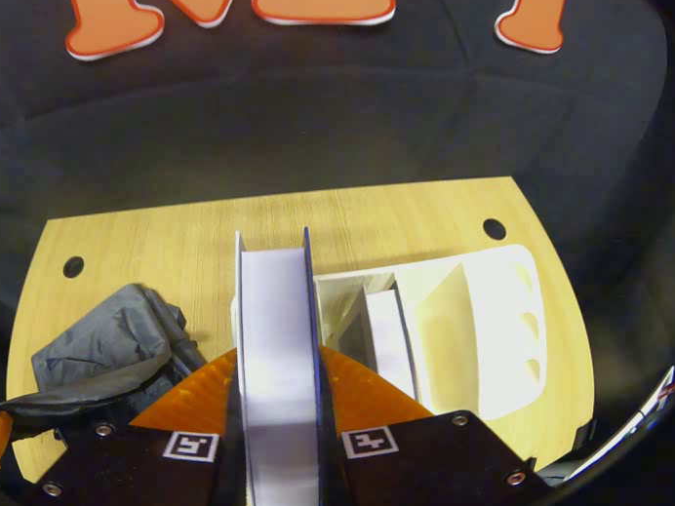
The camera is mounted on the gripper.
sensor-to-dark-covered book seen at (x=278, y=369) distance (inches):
5
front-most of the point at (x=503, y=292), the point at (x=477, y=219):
point at (x=503, y=292)
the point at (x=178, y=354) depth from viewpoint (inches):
14
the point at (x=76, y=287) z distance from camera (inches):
17
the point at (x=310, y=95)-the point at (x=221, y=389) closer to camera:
point at (x=221, y=389)
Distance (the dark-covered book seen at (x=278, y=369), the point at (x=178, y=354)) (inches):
13
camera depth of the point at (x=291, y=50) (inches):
11
